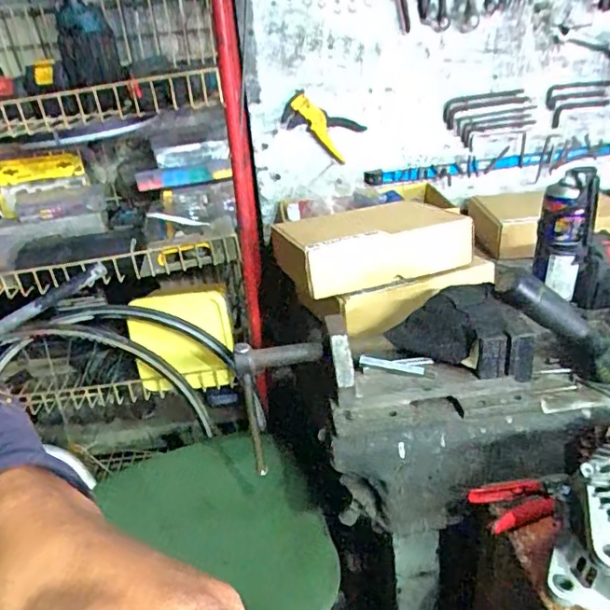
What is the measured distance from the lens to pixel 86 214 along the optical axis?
1.075 m

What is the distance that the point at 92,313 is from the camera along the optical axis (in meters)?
0.993

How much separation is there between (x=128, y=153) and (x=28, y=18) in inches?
11.98

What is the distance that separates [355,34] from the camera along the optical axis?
3.561 feet

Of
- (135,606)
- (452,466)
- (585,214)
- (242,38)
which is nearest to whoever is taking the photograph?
(135,606)

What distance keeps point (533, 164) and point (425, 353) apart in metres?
0.781

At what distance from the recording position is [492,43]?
112.3 cm

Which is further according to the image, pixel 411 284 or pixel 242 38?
pixel 242 38

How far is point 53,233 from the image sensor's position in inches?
41.81

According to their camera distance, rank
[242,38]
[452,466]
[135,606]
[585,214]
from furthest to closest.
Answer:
[242,38] > [585,214] > [452,466] > [135,606]

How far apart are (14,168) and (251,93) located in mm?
509

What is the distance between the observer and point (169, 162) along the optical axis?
1082 mm

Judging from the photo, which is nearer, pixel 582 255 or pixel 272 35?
pixel 582 255

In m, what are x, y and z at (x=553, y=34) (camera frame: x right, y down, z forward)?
(0.538, -0.584, 1.169)

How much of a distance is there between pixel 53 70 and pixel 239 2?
365 millimetres

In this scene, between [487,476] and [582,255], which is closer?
[487,476]

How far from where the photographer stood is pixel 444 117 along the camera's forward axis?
1.219 m

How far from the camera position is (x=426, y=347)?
2.332ft

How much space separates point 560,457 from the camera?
667 mm

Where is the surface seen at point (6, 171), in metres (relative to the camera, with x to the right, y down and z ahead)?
(-0.609, -0.273, 1.104)

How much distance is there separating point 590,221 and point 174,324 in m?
0.721

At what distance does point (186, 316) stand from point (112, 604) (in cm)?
92.3

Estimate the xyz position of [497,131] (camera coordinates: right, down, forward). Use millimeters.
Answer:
(441, -398, 1238)
